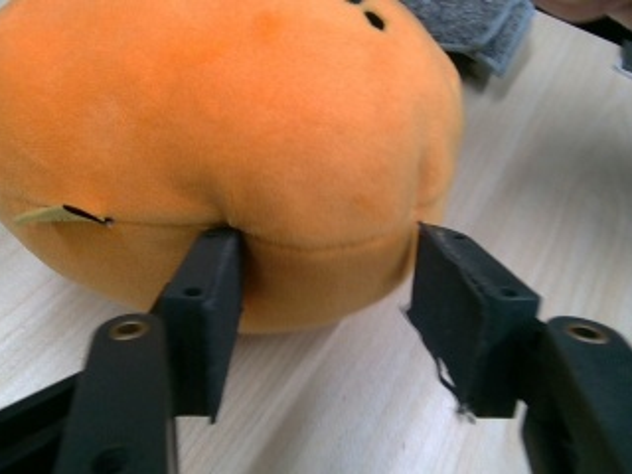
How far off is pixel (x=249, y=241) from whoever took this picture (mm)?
91 millimeters

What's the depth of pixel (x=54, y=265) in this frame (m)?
0.099 meters

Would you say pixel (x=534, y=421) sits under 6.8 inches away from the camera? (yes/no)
yes

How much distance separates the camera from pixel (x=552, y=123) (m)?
0.274 meters

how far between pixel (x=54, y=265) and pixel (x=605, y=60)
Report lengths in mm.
397 millimeters

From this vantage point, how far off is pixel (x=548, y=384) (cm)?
6.7 centimeters

